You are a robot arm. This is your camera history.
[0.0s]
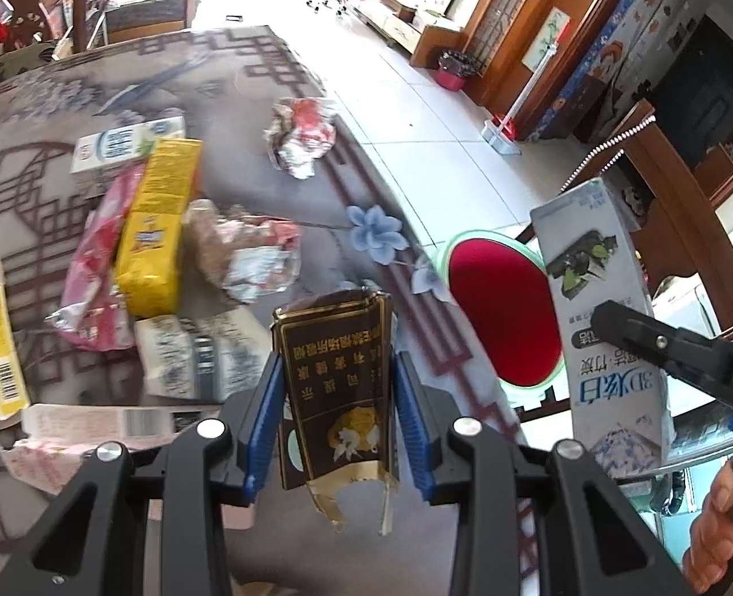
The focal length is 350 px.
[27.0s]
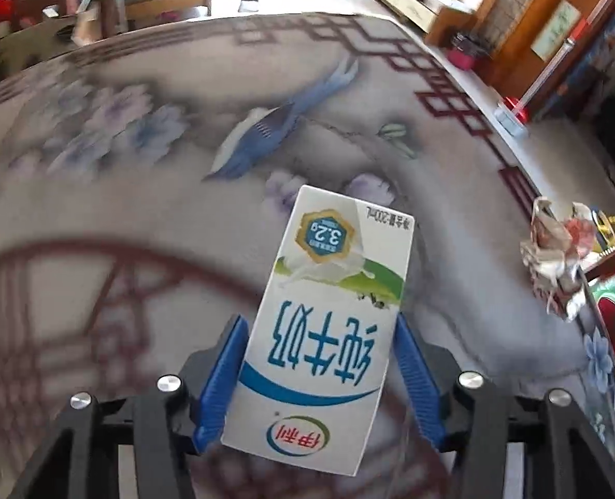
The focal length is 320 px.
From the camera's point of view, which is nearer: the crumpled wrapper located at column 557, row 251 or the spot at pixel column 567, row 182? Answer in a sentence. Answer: It's the crumpled wrapper located at column 557, row 251.
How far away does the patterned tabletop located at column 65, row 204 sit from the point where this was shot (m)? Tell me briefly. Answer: Close to 0.162 metres.
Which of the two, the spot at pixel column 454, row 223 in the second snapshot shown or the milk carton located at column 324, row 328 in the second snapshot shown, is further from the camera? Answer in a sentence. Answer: The spot at pixel column 454, row 223 in the second snapshot shown sits farther back.
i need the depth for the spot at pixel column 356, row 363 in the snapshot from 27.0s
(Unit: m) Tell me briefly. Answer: 0.117 metres.
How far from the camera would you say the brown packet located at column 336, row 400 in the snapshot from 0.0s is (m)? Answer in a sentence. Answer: Its depth is about 0.121 metres.
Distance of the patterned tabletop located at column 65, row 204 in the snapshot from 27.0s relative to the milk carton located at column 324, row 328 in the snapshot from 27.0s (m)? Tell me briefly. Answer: approx 0.180 metres
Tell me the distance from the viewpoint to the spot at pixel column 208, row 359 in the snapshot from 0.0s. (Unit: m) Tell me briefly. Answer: About 0.184 metres.
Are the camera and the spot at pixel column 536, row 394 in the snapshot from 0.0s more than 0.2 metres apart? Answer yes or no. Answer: Yes.
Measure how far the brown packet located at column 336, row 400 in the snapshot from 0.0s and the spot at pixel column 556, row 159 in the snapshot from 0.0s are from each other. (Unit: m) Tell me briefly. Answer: Around 2.669 metres.
